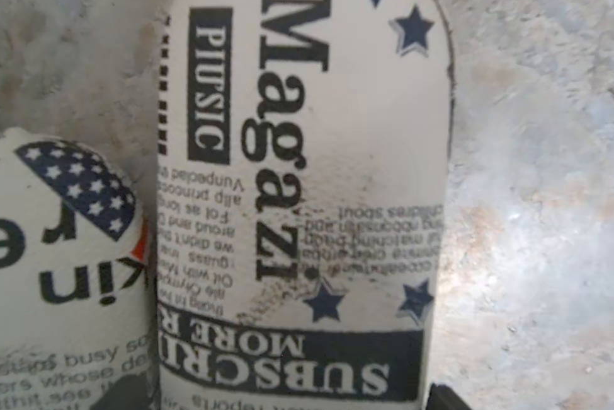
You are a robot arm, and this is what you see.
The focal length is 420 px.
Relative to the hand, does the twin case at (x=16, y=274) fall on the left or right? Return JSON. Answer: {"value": "left"}
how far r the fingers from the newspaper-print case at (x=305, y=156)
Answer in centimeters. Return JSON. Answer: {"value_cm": 5.2}
